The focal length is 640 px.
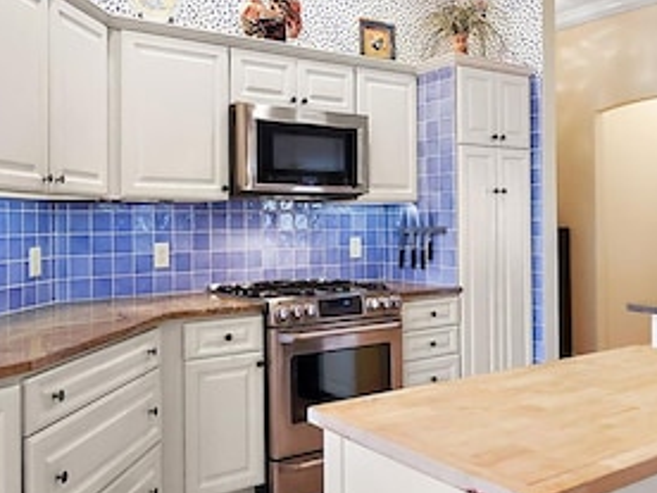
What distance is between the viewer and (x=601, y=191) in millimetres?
5214

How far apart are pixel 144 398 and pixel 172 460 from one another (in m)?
0.38

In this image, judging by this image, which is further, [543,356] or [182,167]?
[543,356]

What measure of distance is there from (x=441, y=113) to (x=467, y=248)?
2.54 feet

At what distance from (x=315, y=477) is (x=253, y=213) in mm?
1390

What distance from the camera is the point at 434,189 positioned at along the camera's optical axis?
12.0 feet

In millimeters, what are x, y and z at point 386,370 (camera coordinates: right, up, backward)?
(276, -598, -3185)

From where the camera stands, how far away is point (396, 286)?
141 inches

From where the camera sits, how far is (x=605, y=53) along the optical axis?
514 cm

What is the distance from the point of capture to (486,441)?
1118mm

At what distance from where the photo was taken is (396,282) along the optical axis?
3.86m

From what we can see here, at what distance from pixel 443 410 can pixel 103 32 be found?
2258 millimetres

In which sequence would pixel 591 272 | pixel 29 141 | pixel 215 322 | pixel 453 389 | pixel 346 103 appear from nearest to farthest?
pixel 453 389 < pixel 29 141 < pixel 215 322 < pixel 346 103 < pixel 591 272

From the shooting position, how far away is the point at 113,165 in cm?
280

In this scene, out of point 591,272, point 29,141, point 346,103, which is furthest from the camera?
point 591,272

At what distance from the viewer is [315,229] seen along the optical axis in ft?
12.2

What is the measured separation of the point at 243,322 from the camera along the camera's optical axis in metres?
2.83

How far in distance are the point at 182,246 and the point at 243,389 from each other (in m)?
0.85

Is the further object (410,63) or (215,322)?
(410,63)

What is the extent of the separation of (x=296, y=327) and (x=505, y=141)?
1.71 m

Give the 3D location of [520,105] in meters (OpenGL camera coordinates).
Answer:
(1.10, 0.82, -3.73)

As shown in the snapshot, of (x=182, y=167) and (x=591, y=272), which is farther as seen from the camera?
(x=591, y=272)

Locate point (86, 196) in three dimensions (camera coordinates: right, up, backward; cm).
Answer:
(-101, 21, -261)
